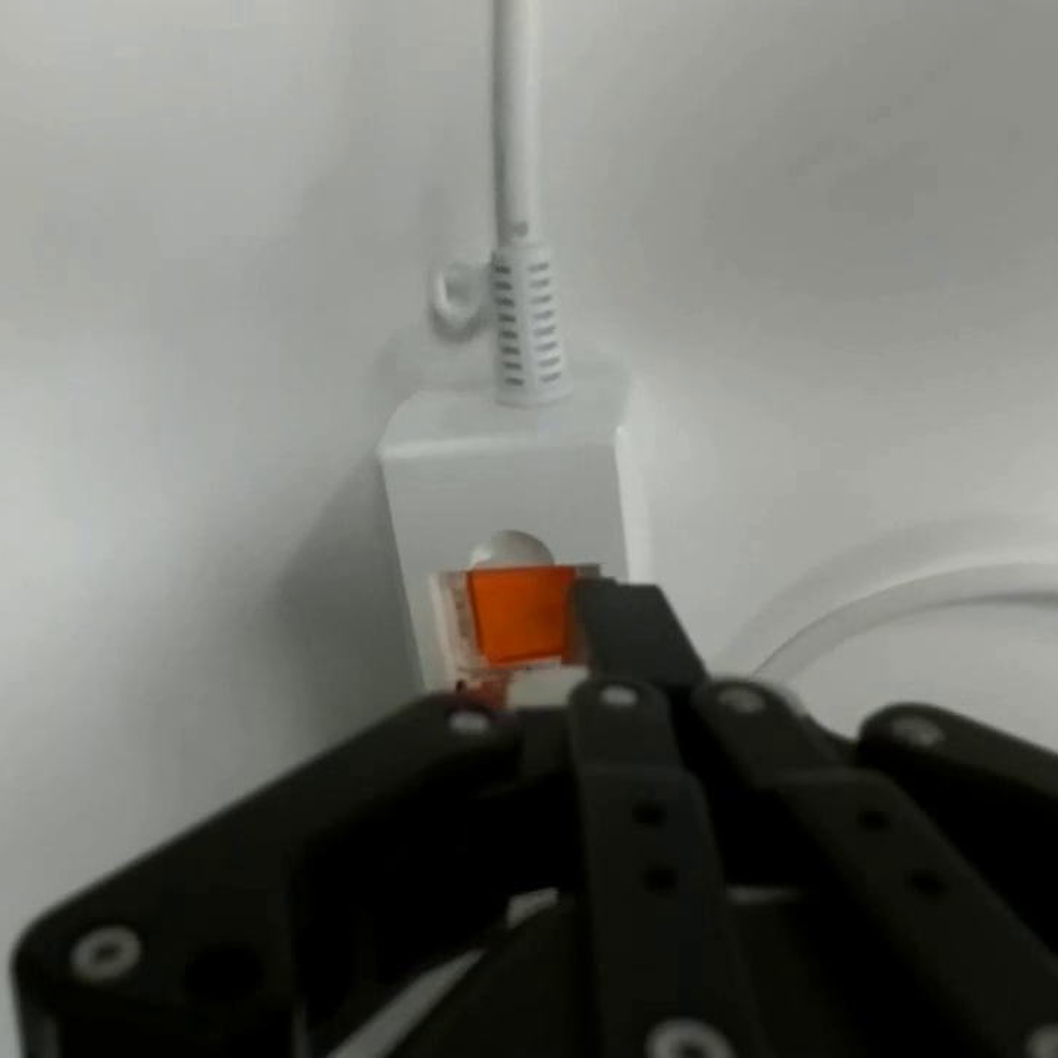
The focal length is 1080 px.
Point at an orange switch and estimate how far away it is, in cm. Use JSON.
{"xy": [520, 597], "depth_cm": 22.8}
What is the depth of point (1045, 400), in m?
0.22
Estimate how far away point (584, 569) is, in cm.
22.2
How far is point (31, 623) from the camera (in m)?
0.30
